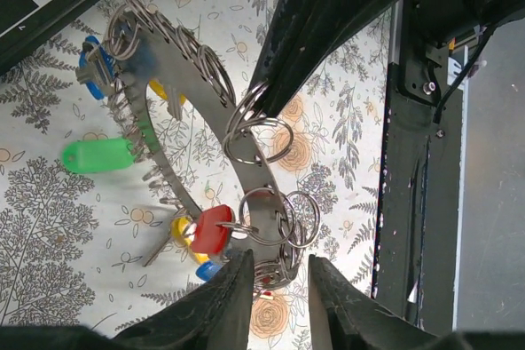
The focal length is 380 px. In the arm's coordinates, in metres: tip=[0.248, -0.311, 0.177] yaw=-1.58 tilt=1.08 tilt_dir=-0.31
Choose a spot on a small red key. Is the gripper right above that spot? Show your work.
Small red key: at (212, 234)
Spot straight below the gripper: (273, 265)
Offset right in the picture ≈ -0.020 m
Offset up in the picture ≈ 0.013 m
Picture right, in the arm's axes = (cos(yaw), sin(yaw)) = (cos(-1.58), sin(-1.58)) = (-0.009, -1.000)
Picture up, in the arm's axes = (-sin(yaw), cos(yaw)) = (1.000, -0.009)
Move = offset right × picture right + offset up × picture up = -0.020 × (-0.009, -1.000) + 0.013 × (1.000, -0.009) = (0.013, 0.020) m
Goal = tip + move = (0.248, -0.311) + (0.013, 0.020) = (0.261, -0.291) m
Length of the move = √(0.013² + 0.020²) = 0.024 m
Lined up (within 0.02 m)? 0.024 ≥ 0.02, so no
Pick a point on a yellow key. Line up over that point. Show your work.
Yellow key: at (180, 222)
Spot straight below the gripper: (273, 265)
Offset right in the picture ≈ -0.001 m
Offset up in the picture ≈ 0.033 m
Picture right, in the arm's axes = (cos(yaw), sin(yaw)) = (cos(-1.58), sin(-1.58)) = (-0.009, -1.000)
Picture up, in the arm's axes = (-sin(yaw), cos(yaw)) = (1.000, -0.009)
Move = offset right × picture right + offset up × picture up = -0.001 × (-0.009, -1.000) + 0.033 × (1.000, -0.009) = (0.033, 0.001) m
Goal = tip + move = (0.248, -0.311) + (0.033, 0.001) = (0.281, -0.310) m
Length of the move = √(0.033² + 0.001²) = 0.033 m
Lined up before the move (within 0.02 m)? 0.033 ≥ 0.02, so no
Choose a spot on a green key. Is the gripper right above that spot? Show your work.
Green key: at (89, 155)
Spot straight below the gripper: (273, 265)
Offset right in the picture ≈ -0.067 m
Offset up in the picture ≈ 0.074 m
Picture right, in the arm's axes = (cos(yaw), sin(yaw)) = (cos(-1.58), sin(-1.58)) = (-0.009, -1.000)
Picture up, in the arm's axes = (-sin(yaw), cos(yaw)) = (1.000, -0.009)
Move = offset right × picture right + offset up × picture up = -0.067 × (-0.009, -1.000) + 0.074 × (1.000, -0.009) = (0.075, 0.066) m
Goal = tip + move = (0.248, -0.311) + (0.075, 0.066) = (0.323, -0.245) m
Length of the move = √(0.075² + 0.066²) = 0.100 m
Lined up (within 0.02 m)? 0.100 ≥ 0.02, so no
